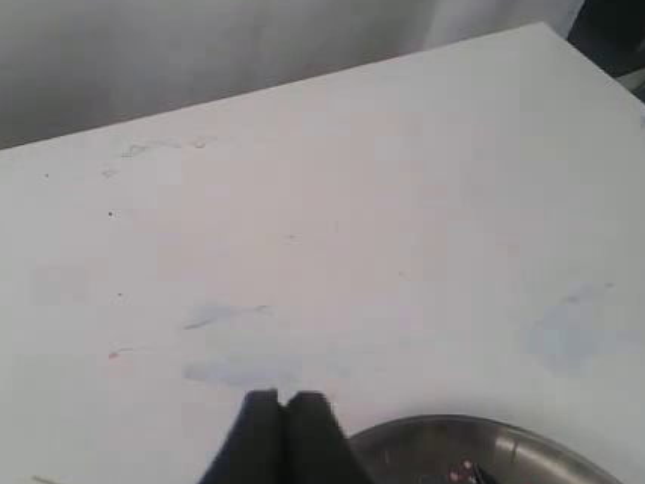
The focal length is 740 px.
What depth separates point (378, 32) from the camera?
0.731 metres

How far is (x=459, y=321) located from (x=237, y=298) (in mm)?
139

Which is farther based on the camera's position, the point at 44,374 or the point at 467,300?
the point at 467,300

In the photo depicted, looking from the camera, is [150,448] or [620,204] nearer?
[150,448]

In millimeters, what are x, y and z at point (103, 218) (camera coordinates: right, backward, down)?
(-138, -462, -15)

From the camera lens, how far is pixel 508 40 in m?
0.760

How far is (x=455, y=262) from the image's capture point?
19.87 inches

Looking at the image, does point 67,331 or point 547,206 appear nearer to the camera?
point 67,331

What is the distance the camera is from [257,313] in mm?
431

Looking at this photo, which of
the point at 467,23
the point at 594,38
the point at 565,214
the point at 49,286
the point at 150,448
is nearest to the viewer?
the point at 150,448

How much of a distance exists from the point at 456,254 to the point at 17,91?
0.321 m

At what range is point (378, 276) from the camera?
47.6cm

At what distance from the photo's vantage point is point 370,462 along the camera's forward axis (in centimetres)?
37.5

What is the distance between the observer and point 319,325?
0.434 metres

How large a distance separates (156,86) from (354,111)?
16.0cm

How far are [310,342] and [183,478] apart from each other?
0.107 metres

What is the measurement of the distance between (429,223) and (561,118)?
22.5cm

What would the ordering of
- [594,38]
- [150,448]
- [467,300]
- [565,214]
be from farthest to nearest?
[594,38]
[565,214]
[467,300]
[150,448]

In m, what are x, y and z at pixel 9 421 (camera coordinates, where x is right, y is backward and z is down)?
(-0.152, -0.354, 0.087)

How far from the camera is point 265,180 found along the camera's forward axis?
1.690 ft

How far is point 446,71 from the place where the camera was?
68.3cm

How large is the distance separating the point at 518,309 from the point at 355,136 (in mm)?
183

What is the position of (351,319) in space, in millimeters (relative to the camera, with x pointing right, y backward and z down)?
(17, -444, 46)
